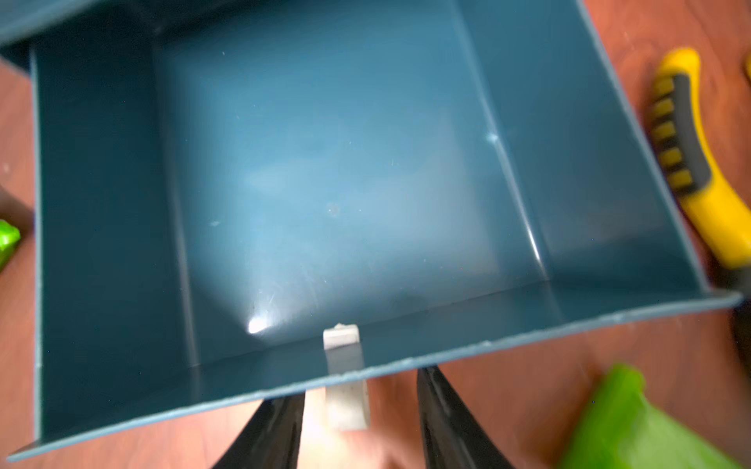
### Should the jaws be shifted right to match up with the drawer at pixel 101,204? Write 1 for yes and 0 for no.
0

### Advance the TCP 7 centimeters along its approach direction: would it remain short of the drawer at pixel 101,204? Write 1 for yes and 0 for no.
0

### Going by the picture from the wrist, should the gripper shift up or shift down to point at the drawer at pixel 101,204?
Up.

